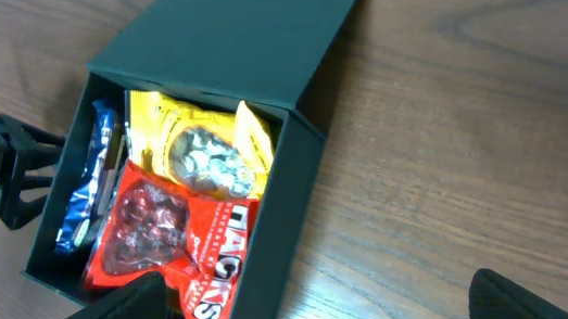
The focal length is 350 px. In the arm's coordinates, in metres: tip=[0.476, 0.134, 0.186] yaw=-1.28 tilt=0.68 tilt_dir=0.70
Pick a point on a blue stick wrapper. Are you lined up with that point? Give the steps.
Blue stick wrapper: pixel (80, 204)
Spot straight below the gripper: (389, 258)
Error right in the picture ≈ -0.248 m
Error up in the picture ≈ 0.041 m
Picture right, in the arm's axes = (cos(yaw), sin(yaw)) = (cos(-1.28), sin(-1.28)) = (0.287, -0.958)
Picture up, in the arm's axes = (-sin(yaw), cos(yaw)) = (0.958, 0.287)
Move = error right × picture right + error up × picture up = -0.248 × (0.287, -0.958) + 0.041 × (0.958, 0.287) = (-0.032, 0.249) m
New position = tip + move = (0.476, 0.134) + (-0.032, 0.249) = (0.444, 0.383) m
Distance to move = √((-0.032)² + 0.249²) = 0.251 m
Lined up (within 0.02 m)? 0.251 ≥ 0.02, so no
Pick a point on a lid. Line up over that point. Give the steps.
Lid: pixel (230, 37)
Spot straight below the gripper: (389, 258)
Error right in the picture ≈ -0.118 m
Error up in the picture ≈ 0.178 m
Picture right, in the arm's axes = (cos(yaw), sin(yaw)) = (cos(-1.28), sin(-1.28)) = (0.287, -0.958)
Picture up, in the arm's axes = (-sin(yaw), cos(yaw)) = (0.958, 0.287)
Move = error right × picture right + error up × picture up = -0.118 × (0.287, -0.958) + 0.178 × (0.958, 0.287) = (0.137, 0.164) m
New position = tip + move = (0.476, 0.134) + (0.137, 0.164) = (0.613, 0.298) m
Distance to move = √(0.137² + 0.164²) = 0.214 m
Lined up before moving (within 0.02 m)? 0.214 ≥ 0.02, so no
